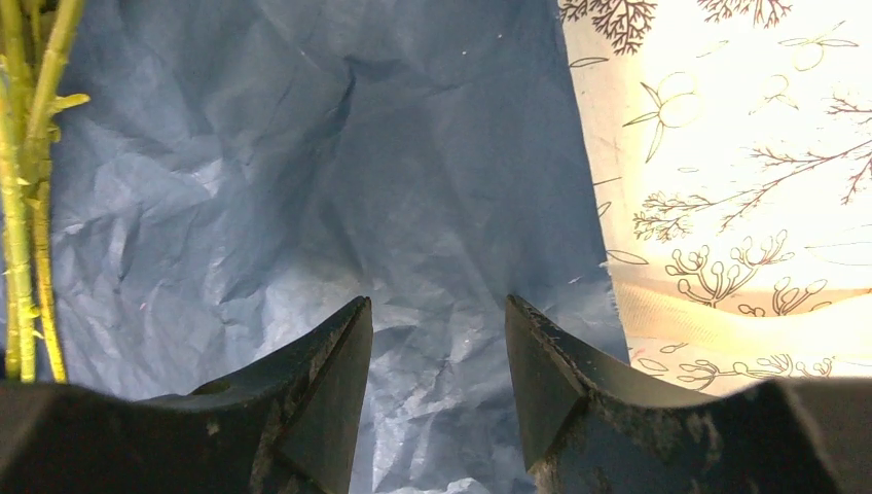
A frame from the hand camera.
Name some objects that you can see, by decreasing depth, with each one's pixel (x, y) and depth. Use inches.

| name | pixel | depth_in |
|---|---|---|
| green plant stem | [12, 355] | 8.2 |
| green plant stem | [17, 255] | 7.1 |
| green plant stem | [45, 104] | 5.7 |
| cream ribbon | [843, 327] | 5.7 |

